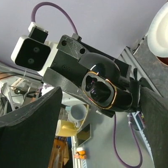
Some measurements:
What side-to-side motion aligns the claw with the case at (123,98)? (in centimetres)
Close to 1.8 cm right.

